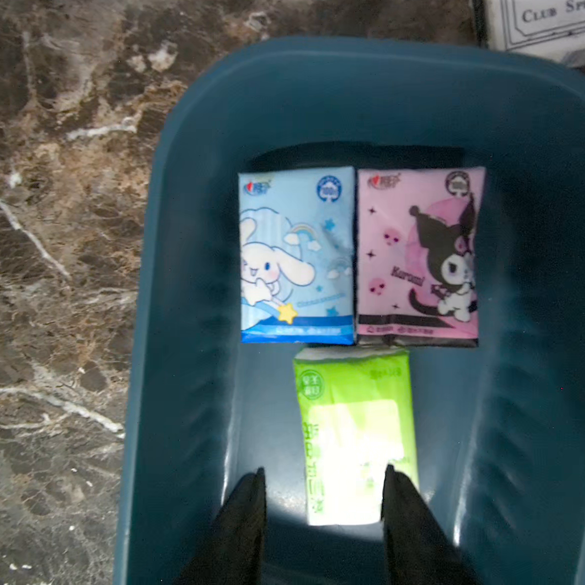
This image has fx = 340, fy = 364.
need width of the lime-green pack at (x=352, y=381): About 49 millimetres.
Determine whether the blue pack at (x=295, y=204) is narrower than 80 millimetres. Yes.
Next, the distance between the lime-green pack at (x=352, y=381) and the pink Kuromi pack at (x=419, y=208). About 75 millimetres.
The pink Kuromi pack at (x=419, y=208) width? About 48 millimetres.
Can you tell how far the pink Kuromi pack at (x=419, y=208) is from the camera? About 141 millimetres.
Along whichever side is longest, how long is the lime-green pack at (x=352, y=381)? About 75 millimetres.
